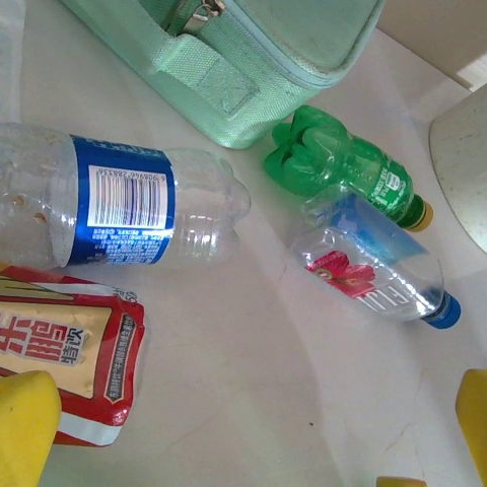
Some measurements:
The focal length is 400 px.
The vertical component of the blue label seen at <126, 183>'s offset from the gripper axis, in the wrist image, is 0.023 m up.
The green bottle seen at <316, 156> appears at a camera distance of 0.271 m.
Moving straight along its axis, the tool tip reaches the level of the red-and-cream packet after 0.031 m.
